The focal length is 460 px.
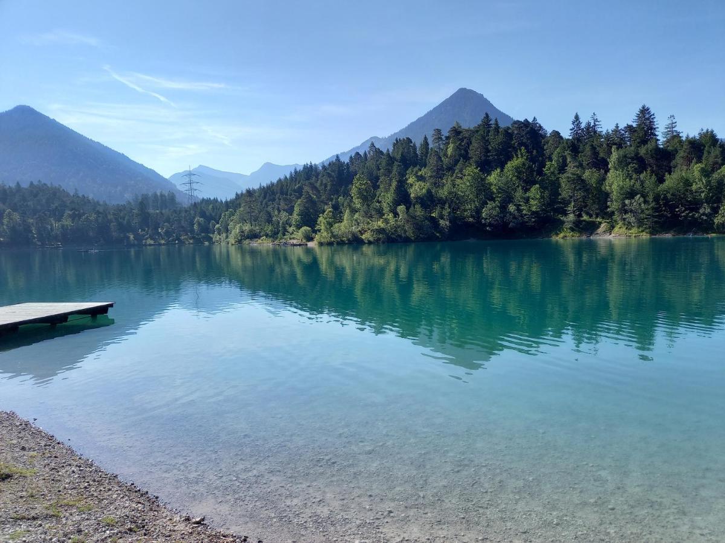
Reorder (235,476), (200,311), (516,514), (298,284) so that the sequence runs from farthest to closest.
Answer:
(298,284) → (200,311) → (235,476) → (516,514)

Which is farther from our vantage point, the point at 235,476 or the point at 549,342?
the point at 549,342

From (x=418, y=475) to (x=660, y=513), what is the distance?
559 cm

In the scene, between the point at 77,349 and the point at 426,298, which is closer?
the point at 77,349

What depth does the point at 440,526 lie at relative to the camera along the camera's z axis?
1002 cm

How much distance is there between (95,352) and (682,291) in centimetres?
4547

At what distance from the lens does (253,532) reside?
32.7 feet

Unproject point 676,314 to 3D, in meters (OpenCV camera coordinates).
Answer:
(21.36, 2.89, 30.97)

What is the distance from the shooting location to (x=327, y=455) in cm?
1373

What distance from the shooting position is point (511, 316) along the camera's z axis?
32.5 meters

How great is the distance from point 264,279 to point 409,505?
56.4m

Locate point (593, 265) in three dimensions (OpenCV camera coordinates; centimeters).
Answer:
(3111, -77, 6138)

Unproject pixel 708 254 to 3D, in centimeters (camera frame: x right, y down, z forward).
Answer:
(5136, -247, 6769)

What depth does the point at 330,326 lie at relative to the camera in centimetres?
3203

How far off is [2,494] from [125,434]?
5576mm

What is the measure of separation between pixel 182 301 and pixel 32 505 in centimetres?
3888

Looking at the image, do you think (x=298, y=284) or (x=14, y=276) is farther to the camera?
(x=14, y=276)

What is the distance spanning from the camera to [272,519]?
10.5 m

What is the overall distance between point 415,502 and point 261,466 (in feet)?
15.5

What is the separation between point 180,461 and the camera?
13641 mm

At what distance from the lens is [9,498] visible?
10016 millimetres

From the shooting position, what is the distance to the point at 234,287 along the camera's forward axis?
5697cm

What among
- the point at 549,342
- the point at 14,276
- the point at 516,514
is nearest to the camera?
the point at 516,514
